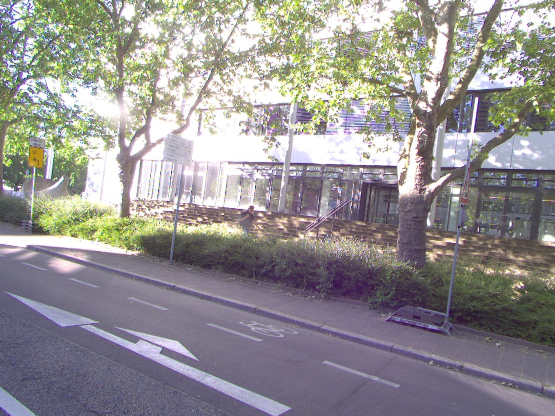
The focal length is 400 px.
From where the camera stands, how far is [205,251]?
1122 centimetres

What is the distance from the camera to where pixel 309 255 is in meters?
9.56

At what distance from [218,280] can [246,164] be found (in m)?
18.1

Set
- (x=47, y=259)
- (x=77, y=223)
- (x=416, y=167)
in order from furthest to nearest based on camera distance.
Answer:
1. (x=77, y=223)
2. (x=47, y=259)
3. (x=416, y=167)

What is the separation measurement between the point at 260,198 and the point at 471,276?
934 inches

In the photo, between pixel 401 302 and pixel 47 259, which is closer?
pixel 401 302

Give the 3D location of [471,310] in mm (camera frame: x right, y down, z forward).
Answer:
(3620, 1839, 7203)

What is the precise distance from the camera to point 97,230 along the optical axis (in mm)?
13909

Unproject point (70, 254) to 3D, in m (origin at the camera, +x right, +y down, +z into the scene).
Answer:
(-5.81, 1.28, 11.32)

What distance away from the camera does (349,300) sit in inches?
332

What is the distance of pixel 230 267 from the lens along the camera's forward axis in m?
10.6

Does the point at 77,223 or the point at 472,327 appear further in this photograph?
the point at 77,223

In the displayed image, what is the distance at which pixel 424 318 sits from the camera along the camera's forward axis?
7.02m

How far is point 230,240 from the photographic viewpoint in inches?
463

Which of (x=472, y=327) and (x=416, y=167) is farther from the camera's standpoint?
(x=416, y=167)

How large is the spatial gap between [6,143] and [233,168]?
43.4 ft

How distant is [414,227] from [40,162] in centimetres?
1434

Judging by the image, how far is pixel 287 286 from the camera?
9.38 meters

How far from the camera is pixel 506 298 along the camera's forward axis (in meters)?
7.34

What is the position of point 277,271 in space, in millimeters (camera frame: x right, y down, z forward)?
(10, 1443, 9317)

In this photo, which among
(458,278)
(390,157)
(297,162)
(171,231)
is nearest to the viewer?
(458,278)

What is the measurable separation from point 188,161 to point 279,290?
4.68 meters

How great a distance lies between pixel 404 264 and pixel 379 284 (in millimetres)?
681
